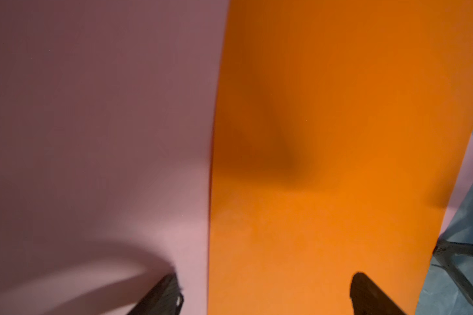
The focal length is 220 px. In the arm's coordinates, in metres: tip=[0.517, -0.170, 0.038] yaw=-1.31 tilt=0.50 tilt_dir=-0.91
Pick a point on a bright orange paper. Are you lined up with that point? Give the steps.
Bright orange paper: pixel (359, 54)
Going straight down, the gripper lands at: (250, 259)
Offset right in the picture ≈ 0.057 m
Offset up in the picture ≈ 0.092 m
Picture right, in the arm's axes = (cos(yaw), sin(yaw)) = (cos(-1.31), sin(-1.31)) = (0.258, -0.966)
Picture up, in the arm's axes = (-sin(yaw), cos(yaw)) = (0.966, 0.258)
Move = offset right * picture right + offset up * picture up = 0.057 * (0.258, -0.966) + 0.092 * (0.966, 0.258) = (0.104, -0.031) m
Target = tip + move = (0.517, -0.170) + (0.104, -0.031) = (0.621, -0.201) m
Distance to move = sqrt(0.104^2 + (-0.031)^2) = 0.109 m
Lined up (within 0.02 m)? 0.109 >= 0.02, so no
